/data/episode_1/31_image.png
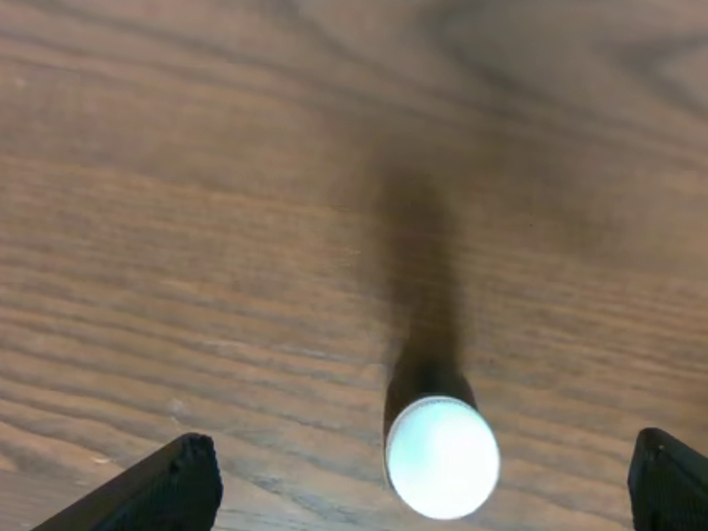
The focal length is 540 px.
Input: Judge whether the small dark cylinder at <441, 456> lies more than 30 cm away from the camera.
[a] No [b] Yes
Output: a
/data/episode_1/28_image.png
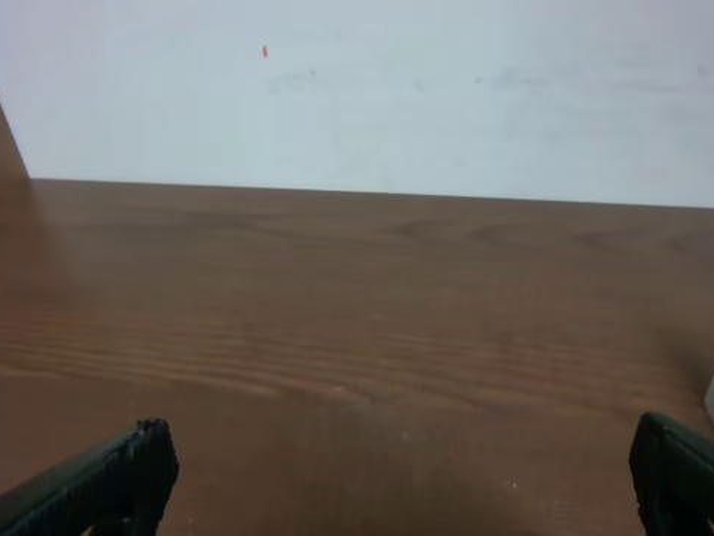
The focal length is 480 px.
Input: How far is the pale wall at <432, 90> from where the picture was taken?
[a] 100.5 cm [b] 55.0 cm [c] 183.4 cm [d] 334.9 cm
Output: b
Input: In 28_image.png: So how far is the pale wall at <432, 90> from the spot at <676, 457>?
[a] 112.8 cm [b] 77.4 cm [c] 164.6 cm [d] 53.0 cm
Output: d
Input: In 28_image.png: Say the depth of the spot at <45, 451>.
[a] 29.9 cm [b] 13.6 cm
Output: a
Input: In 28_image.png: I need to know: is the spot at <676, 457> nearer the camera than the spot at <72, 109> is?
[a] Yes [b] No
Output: a
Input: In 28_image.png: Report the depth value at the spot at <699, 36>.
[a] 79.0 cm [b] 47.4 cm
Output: b
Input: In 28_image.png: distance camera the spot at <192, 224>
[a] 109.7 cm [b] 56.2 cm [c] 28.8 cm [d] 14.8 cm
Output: b
